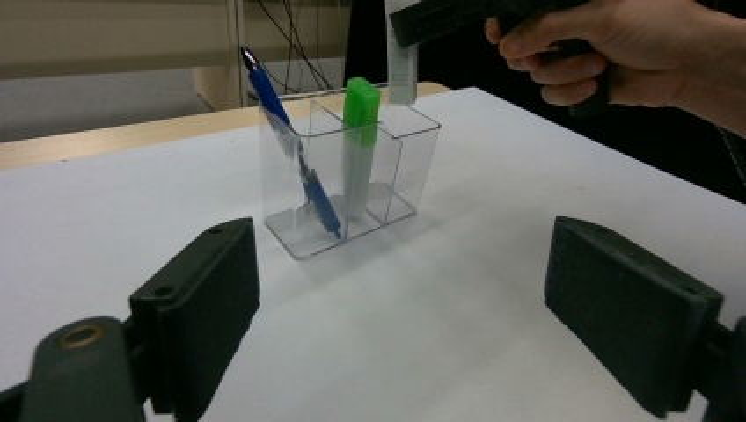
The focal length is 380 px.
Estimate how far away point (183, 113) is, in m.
1.938
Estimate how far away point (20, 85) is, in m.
1.901
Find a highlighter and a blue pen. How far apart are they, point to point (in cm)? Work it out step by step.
Highlighter: at (363, 94), depth ≈ 24.0 cm
Blue pen: at (317, 197), depth ≈ 25.4 cm
Difference in the image plane ≈ 7.2 cm
Depth difference = 25.4 − 24.0 = 1.4 cm
Total distance = √(difference in the image plane² + depth difference²) = √(7.2² + 1.4²) = 7.3 cm
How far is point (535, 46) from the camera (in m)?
0.231
